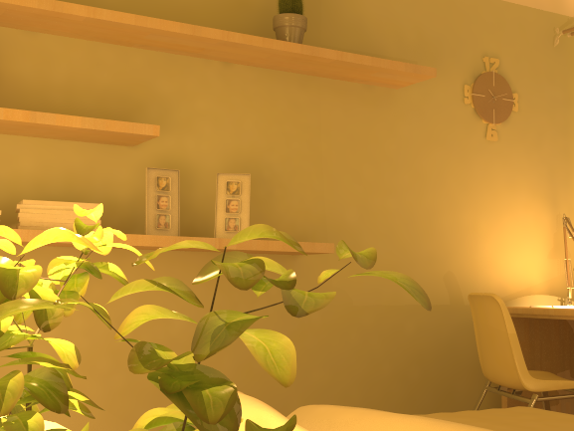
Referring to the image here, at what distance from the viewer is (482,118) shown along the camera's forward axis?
4.36 metres

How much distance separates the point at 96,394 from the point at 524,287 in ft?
7.22

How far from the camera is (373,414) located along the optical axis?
2253 mm

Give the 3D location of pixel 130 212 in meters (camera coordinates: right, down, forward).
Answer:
(-0.61, -0.01, 3.48)

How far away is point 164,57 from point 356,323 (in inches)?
56.3

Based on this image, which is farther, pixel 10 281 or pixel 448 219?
pixel 448 219

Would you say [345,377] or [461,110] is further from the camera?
[461,110]

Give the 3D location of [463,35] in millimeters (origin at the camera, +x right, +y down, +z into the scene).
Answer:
(886, -905, 4354)

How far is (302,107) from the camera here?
12.7 feet

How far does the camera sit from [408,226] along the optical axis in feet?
13.5

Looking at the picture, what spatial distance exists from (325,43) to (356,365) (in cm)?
145

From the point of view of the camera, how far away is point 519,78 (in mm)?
4522

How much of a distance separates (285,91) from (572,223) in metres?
1.82

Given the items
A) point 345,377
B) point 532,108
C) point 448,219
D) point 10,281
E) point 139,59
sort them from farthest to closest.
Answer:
point 532,108
point 448,219
point 345,377
point 139,59
point 10,281

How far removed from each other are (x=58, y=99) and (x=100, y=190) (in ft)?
1.25

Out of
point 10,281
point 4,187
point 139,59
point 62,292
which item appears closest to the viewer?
point 10,281

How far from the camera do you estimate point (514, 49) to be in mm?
4519

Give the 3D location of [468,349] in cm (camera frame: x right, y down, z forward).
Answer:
(87, 64, 424)

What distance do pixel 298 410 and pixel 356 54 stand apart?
5.54 ft

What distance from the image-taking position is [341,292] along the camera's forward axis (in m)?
3.92

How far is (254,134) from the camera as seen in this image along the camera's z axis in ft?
12.3

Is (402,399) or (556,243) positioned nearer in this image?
(402,399)

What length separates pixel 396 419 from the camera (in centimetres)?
216
